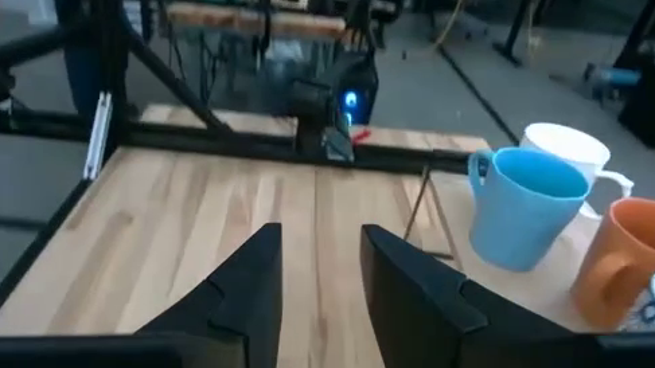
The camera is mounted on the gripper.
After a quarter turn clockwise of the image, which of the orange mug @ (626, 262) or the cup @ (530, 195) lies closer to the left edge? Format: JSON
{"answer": "the orange mug"}
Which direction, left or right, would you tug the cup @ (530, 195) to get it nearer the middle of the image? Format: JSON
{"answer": "left"}
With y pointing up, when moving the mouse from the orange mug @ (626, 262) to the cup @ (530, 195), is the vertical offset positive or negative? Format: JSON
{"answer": "positive"}
